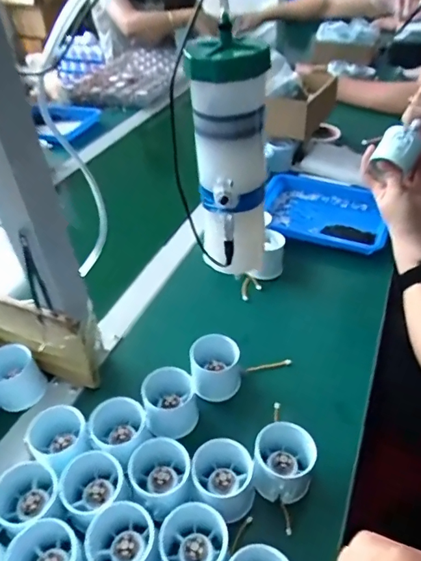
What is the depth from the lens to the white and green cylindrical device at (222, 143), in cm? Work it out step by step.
Edges: (227, 13), (227, 273)
Actual size across the line of sight ≈ 20.8 cm
Apparent size = 273 − 13 = 260 px
Focal length ≈ 440 px
Depth = focal length × actual size ÷ apparent size = 440 × 20.8 ÷ 260 = 35.2 cm
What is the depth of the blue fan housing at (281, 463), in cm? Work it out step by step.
Edges: (285, 421), (285, 504)
Actual size across the line of sight ≈ 7.5 cm
Apparent size = 504 − 421 = 83 px
Depth = focal length × actual size ÷ apparent size = 440 × 7.5 ÷ 83 = 39.8 cm
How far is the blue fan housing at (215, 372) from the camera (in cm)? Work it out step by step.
Edges: (215, 333), (215, 403)
Actual size across the line of sight ≈ 7.8 cm
Apparent size = 403 − 333 = 70 px
Depth = focal length × actual size ÷ apparent size = 440 × 7.8 ÷ 70 = 49.0 cm
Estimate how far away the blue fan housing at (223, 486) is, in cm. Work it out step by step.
Edges: (226, 438), (226, 523)
Actual size across the line of sight ≈ 7.5 cm
Apparent size = 523 − 438 = 85 px
Depth = focal length × actual size ÷ apparent size = 440 × 7.5 ÷ 85 = 38.8 cm
